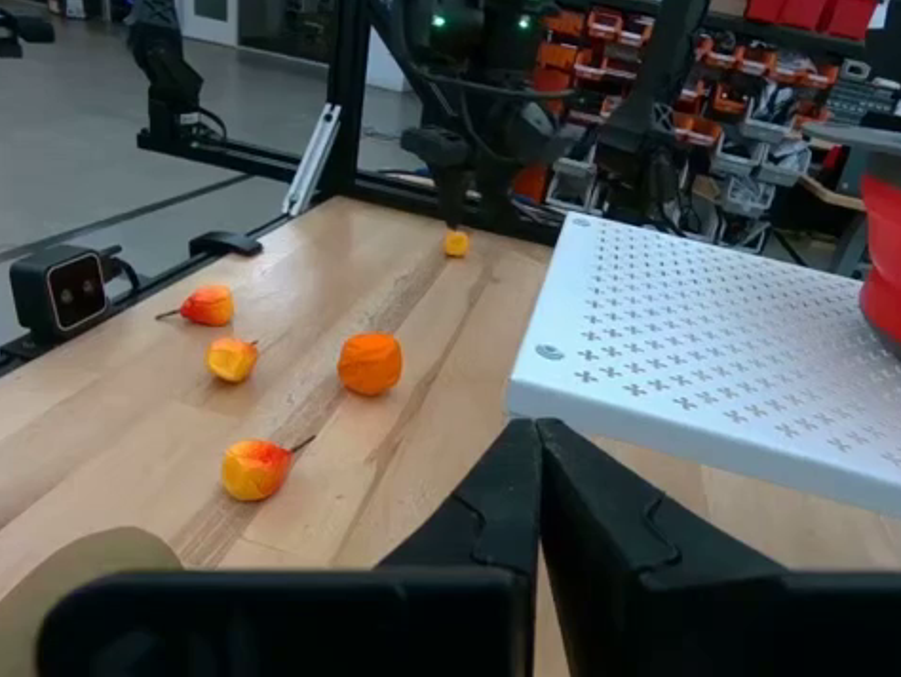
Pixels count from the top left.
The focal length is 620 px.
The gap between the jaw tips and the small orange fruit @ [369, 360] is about 292 mm.
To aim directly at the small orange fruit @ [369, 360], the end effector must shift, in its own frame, down.
